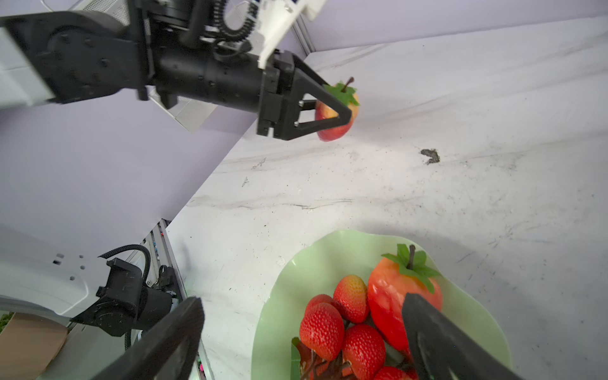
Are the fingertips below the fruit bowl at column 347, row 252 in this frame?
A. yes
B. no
A.
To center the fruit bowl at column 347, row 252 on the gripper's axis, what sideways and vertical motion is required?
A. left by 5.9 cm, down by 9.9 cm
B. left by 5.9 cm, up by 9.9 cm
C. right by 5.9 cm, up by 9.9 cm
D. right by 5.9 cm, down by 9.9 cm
D.
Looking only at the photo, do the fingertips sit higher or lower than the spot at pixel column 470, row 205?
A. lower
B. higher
A.
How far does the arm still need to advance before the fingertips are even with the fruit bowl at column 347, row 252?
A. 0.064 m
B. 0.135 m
B.
